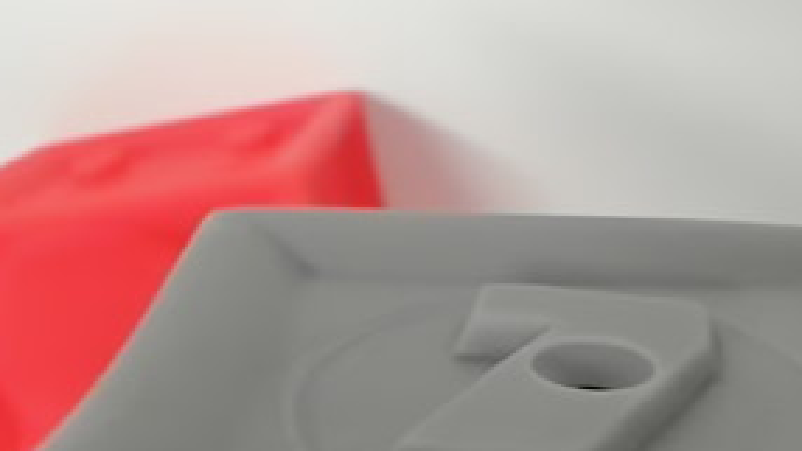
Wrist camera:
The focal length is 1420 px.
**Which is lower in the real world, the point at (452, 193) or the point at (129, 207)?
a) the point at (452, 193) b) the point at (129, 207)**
a) the point at (452, 193)

